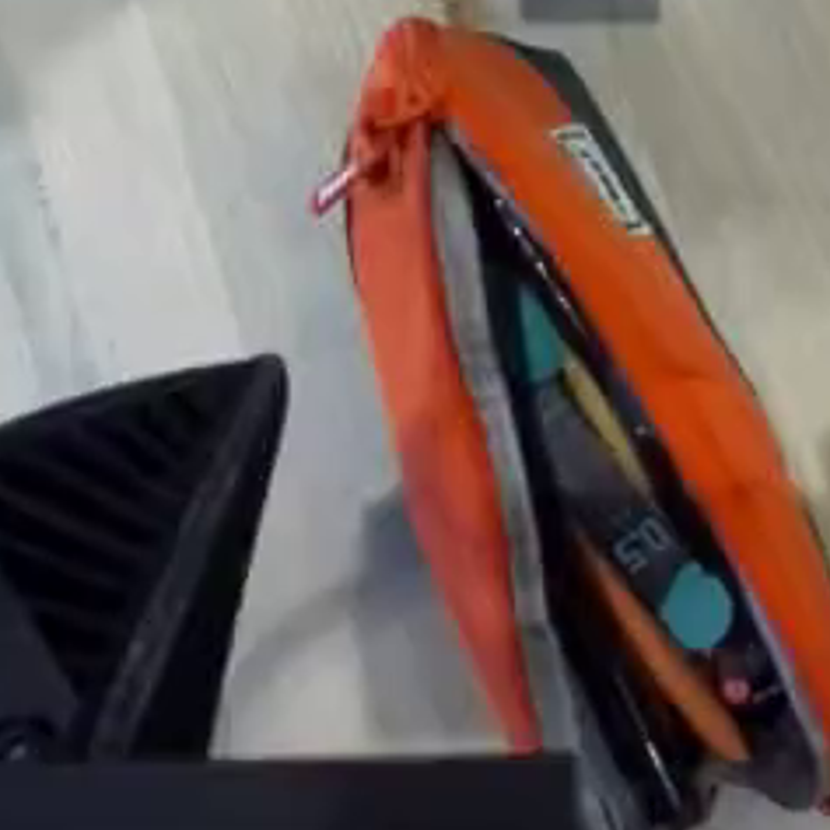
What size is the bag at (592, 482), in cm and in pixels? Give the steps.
Actual size ≈ 21.2 cm
Endpoints: (397, 25), (721, 782)
Apparent size = √((721 − 397)² + (782 − 25)²) = 823 px
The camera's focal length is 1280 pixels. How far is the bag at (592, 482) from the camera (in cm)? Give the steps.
Depth = focal length × actual size ÷ apparent size = 1280 × 21.2 ÷ 823 = 33.0 cm
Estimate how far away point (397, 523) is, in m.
0.385
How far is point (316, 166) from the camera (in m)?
0.401
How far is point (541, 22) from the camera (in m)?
0.403
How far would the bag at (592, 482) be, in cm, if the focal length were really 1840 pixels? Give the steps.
Depth = focal length × actual size ÷ apparent size = 1840 × 21.2 ÷ 823 = 47.4 cm
